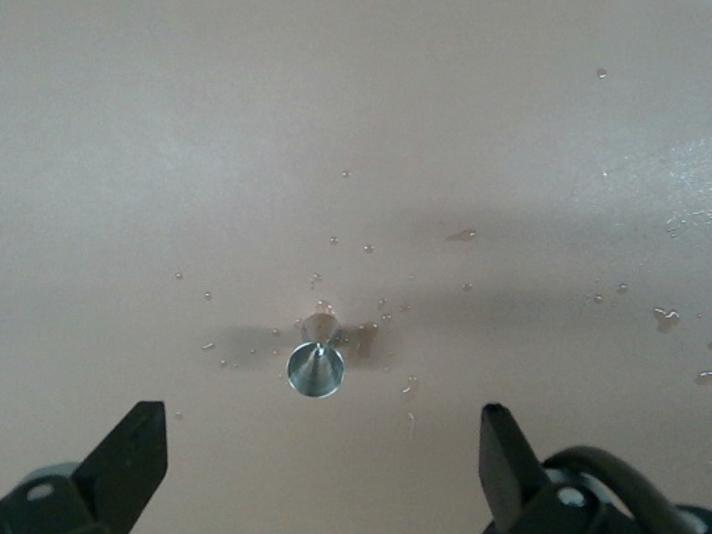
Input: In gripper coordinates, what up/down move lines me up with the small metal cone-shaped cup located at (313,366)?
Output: 0.079 m down
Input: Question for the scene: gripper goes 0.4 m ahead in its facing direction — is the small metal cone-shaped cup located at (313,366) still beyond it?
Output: no
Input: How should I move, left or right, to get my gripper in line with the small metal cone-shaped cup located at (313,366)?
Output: left
